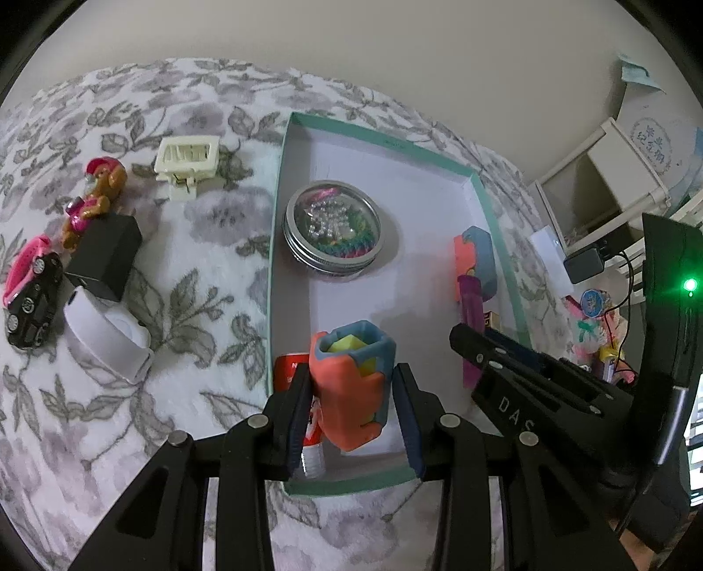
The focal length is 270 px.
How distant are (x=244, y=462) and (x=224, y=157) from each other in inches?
9.09

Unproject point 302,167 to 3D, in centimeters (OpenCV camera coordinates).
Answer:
(-4.2, -12.0, 21.7)

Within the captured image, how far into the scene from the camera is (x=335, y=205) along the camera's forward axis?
7.11 inches

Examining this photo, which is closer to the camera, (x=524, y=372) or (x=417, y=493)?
(x=524, y=372)

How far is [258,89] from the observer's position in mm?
241

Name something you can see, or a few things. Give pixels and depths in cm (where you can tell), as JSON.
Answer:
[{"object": "white band", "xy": [108, 331]}, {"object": "round metal tin", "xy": [334, 228], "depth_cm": 17.3}, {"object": "white shelf", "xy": [615, 175]}, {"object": "black block", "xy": [108, 257]}, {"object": "black toy car", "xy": [33, 303]}]

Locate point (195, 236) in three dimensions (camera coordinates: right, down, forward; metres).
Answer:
(-0.109, -0.046, 0.164)

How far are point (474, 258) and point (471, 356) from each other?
0.348 ft

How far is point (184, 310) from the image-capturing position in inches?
5.80

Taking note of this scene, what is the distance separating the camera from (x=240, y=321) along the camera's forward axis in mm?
160

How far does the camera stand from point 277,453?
0.070m

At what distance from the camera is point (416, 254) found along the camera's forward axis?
23.0 centimetres

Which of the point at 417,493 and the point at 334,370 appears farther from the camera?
the point at 417,493

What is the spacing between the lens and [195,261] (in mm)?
160

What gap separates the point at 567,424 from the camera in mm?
61

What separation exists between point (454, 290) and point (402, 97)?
0.355 meters

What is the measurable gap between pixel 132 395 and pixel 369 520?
6.89 inches
